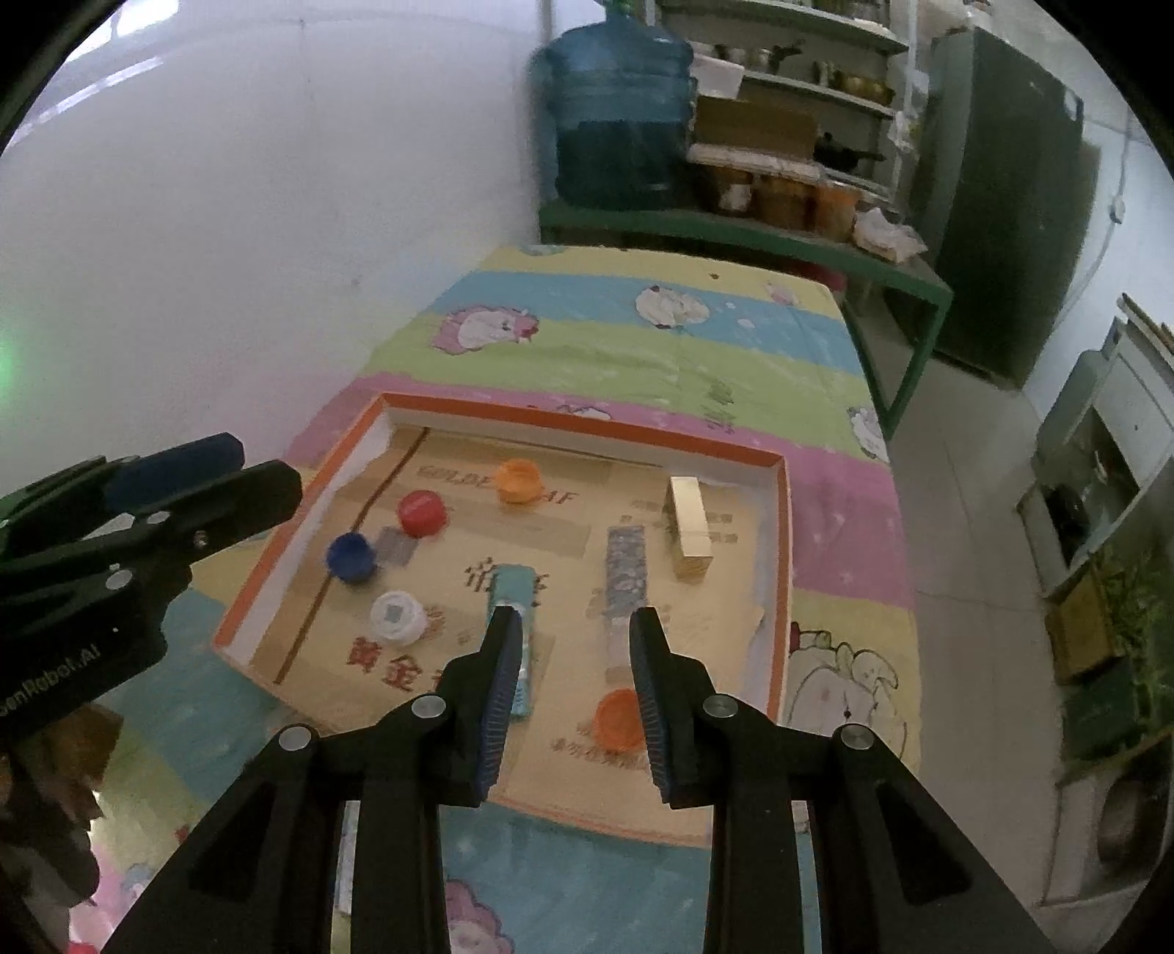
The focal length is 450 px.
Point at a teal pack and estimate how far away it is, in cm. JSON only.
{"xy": [514, 588], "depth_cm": 23.5}
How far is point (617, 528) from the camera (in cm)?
24.8
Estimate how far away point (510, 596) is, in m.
0.233
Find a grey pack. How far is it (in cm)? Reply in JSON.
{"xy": [624, 566], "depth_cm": 23.2}
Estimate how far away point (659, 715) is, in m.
0.081
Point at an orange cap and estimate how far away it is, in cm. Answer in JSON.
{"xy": [518, 481], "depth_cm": 28.7}
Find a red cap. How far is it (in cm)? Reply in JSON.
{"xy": [423, 511], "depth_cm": 26.5}
